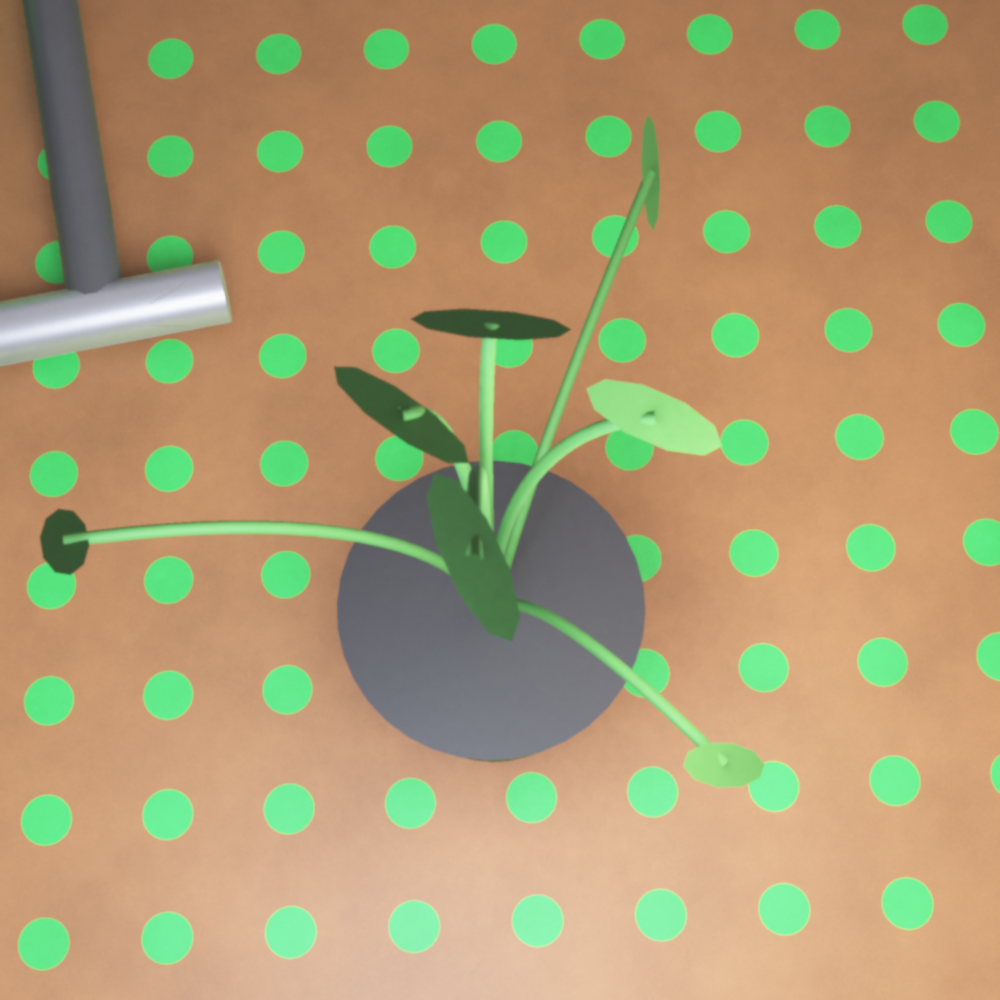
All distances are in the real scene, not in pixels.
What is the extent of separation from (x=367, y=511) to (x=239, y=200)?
0.156m

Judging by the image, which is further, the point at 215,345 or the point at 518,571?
the point at 215,345

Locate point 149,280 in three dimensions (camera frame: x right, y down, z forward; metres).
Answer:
(-0.149, -0.093, 0.861)

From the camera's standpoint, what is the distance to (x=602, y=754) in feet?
2.703

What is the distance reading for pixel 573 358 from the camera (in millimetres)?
715

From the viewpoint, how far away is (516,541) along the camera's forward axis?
2.388 feet

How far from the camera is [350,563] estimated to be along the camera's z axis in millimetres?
744

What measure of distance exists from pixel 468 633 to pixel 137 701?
0.172m

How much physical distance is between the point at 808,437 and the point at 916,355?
6.1 centimetres

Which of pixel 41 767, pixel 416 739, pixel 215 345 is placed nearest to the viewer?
pixel 416 739

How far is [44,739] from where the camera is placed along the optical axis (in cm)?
82.8

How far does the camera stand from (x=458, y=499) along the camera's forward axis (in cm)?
46.2

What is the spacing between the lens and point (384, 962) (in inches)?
31.51

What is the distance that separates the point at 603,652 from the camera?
63.8cm

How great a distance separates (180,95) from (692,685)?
0.352 m

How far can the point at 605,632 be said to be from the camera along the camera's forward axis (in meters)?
0.735

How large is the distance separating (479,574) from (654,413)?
102 millimetres

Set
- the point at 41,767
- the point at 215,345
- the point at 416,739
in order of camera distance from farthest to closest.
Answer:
1. the point at 215,345
2. the point at 41,767
3. the point at 416,739

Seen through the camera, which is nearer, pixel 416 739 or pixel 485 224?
pixel 416 739

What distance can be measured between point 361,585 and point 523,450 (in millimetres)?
146

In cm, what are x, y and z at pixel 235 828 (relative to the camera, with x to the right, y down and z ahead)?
(-10.7, 13.2, 81.7)

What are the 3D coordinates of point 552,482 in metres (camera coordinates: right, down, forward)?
(0.019, -0.007, 0.752)

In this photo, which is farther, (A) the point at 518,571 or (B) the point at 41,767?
(B) the point at 41,767
